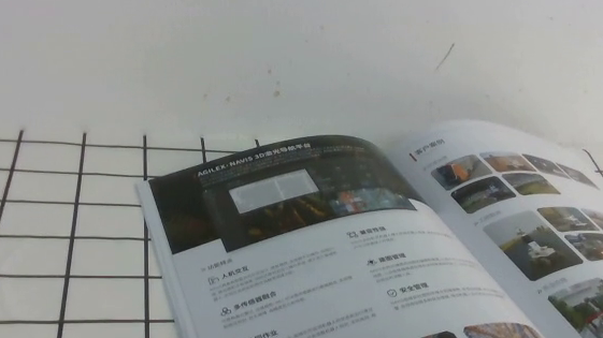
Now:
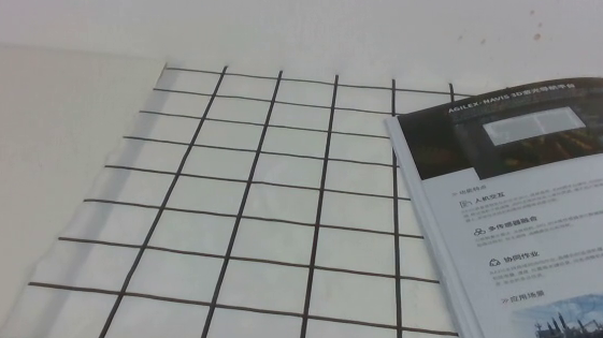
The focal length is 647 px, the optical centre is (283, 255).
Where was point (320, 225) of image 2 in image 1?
[65, 321]
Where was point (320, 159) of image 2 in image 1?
[66, 238]
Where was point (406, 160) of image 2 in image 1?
[158, 232]
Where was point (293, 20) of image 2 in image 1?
[28, 81]
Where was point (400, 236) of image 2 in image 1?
[150, 323]
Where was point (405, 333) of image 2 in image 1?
out of view
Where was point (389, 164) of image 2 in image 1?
[140, 238]
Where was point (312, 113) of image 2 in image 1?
[57, 181]
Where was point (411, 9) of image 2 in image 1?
[152, 69]
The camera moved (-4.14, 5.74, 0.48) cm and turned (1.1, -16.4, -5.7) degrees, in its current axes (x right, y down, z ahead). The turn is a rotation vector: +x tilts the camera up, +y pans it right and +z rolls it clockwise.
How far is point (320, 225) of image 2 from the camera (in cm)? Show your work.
Match in image 1: (65, 321)
Lens distortion: small
Without the rotation = (65, 321) rotated by (-1.1, 16.4, 5.7) degrees = (252, 318)
Parallax in y = 318 - 225 = 93 px
Pixels from centre = 318 - 255 = 63 px
Depth = (focal length * move down - pixels from centre * move ahead) / parallax = (647 * 5.74 - 63 * 0.48) / 93 = (3713.78 - 30.24) / 93 = 3683.54 / 93 = 39.6 cm
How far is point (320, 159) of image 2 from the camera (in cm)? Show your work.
Match in image 1: (66, 238)
Lens distortion: small
Without the rotation = (66, 238) rotated by (-1.1, 16.4, 5.7) degrees = (261, 240)
Parallax in y = 240 - 159 = 81 px
Pixels from centre = 240 - 255 = -15 px
Depth = (focal length * move down - pixels from centre * move ahead) / parallax = (647 * 5.74 - (-15) * 0.48) / 81 = (3713.78 - (-7.2)) / 81 = 3720.98 / 81 = 45.9 cm
